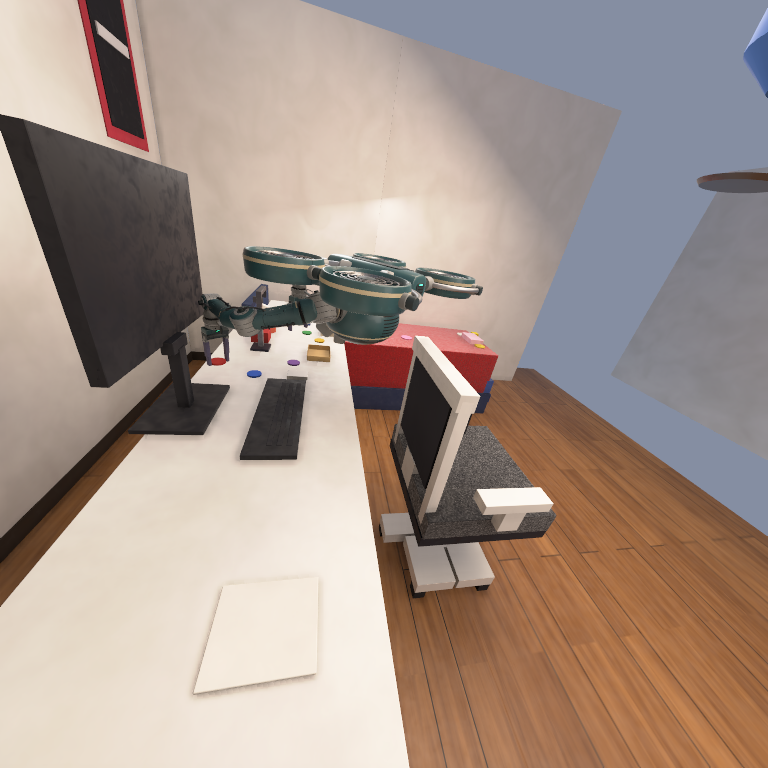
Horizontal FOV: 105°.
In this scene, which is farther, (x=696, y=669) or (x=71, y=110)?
(x=71, y=110)

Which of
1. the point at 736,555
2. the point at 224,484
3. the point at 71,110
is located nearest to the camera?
the point at 224,484

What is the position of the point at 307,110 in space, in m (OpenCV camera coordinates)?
(-0.561, -2.006, 2.138)

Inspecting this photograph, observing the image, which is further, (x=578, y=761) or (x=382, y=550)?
(x=382, y=550)

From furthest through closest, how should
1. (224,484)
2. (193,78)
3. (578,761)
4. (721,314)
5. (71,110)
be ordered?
1. (721,314)
2. (193,78)
3. (71,110)
4. (578,761)
5. (224,484)

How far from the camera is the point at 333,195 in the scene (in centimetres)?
241.7

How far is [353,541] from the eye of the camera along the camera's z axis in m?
0.69

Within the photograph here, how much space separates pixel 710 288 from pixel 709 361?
86.4 centimetres

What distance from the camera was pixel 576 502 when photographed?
78.08 inches

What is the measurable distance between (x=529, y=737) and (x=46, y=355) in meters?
2.43

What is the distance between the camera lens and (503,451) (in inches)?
55.33

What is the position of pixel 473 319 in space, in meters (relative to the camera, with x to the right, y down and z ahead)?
(0.978, -0.705, 3.183)

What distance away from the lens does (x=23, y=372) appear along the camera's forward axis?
1221mm

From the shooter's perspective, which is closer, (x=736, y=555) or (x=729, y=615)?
(x=729, y=615)

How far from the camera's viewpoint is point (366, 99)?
216.5 cm

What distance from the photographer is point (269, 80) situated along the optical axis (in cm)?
203.0

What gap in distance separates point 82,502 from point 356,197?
105.99 inches

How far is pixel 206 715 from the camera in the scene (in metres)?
0.42

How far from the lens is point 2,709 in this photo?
0.40 m

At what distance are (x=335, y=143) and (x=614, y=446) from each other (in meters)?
3.53

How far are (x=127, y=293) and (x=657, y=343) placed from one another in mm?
5399

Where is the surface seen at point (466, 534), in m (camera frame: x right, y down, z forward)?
(0.300, 0.547, 1.060)

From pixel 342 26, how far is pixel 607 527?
3721 mm
